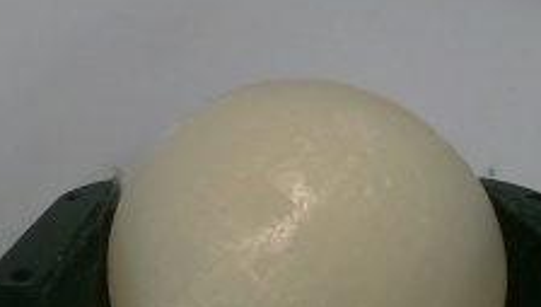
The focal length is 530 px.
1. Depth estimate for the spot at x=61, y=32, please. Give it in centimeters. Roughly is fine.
16
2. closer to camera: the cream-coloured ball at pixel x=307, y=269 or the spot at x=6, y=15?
cream-coloured ball at pixel x=307, y=269
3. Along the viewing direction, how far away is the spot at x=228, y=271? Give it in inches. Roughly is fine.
3
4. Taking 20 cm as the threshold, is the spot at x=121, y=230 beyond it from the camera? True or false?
false
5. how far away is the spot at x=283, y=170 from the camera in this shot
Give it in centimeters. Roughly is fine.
8
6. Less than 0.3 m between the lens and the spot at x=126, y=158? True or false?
true
